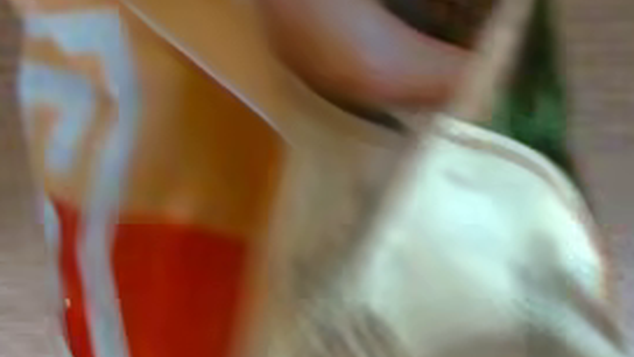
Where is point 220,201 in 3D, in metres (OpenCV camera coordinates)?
(-0.011, 0.003, 0.095)

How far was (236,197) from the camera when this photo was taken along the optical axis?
95 millimetres

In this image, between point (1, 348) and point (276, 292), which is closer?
point (276, 292)

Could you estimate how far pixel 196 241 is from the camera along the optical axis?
95 mm

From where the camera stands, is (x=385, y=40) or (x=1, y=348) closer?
(x=385, y=40)

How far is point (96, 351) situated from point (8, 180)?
0.19 m

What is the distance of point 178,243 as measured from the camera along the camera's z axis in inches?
3.73

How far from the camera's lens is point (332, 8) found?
10.4 cm

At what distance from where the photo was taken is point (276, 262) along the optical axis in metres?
0.10

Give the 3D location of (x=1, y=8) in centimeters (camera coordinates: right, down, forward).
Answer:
(-10.3, -5.7, 25.9)

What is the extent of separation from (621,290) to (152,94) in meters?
0.19

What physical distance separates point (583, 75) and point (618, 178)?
3.5cm

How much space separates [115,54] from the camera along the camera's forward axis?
9.4 centimetres

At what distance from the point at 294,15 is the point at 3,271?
0.687ft

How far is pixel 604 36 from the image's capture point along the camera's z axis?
226 millimetres

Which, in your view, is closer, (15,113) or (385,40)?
(385,40)

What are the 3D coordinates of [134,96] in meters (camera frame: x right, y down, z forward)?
(-0.022, -0.010, 0.094)

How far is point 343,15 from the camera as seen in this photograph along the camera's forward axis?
104 mm

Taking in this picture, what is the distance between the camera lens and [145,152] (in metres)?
0.09

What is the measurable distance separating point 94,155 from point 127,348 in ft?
0.08

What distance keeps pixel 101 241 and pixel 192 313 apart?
14 millimetres
